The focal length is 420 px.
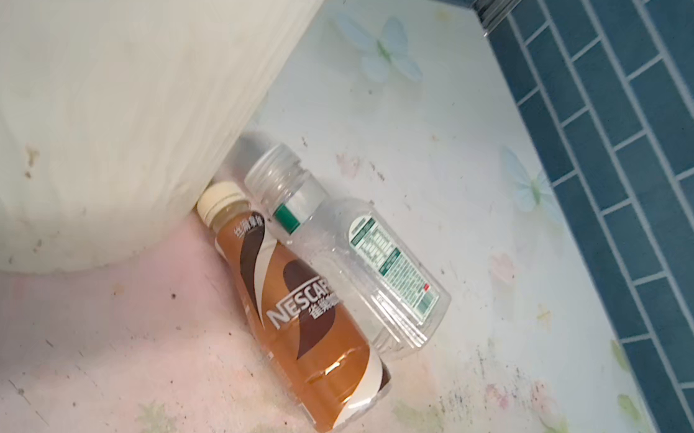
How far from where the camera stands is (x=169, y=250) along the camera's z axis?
269 millimetres

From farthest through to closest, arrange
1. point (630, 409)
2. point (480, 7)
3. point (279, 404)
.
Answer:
point (480, 7) > point (630, 409) > point (279, 404)

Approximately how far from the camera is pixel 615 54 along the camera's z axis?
1.963 ft

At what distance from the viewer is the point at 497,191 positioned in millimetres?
514

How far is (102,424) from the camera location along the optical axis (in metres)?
0.204

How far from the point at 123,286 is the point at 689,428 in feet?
2.171

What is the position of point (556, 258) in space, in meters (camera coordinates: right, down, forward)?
(0.241, 0.053, 0.524)

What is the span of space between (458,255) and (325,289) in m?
0.215

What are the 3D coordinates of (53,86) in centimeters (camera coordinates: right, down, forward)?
(-7.9, -3.2, 10.9)

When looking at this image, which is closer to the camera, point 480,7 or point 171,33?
point 171,33

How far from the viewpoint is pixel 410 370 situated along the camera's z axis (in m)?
0.339

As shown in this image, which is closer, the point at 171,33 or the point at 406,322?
the point at 171,33

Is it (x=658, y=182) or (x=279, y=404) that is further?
(x=658, y=182)

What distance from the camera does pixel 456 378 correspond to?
1.189 ft

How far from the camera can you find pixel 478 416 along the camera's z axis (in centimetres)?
35.8

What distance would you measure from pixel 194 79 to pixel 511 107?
1.790 ft

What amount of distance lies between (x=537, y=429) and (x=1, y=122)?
0.446m

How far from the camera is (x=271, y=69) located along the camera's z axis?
6.84 inches

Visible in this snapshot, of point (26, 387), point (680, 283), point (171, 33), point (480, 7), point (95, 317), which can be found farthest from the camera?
point (480, 7)

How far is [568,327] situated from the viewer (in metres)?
0.483

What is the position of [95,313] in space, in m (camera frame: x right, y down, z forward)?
(-0.150, 0.054, 0.227)

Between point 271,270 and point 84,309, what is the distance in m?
0.113

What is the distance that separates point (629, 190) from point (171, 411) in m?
0.593
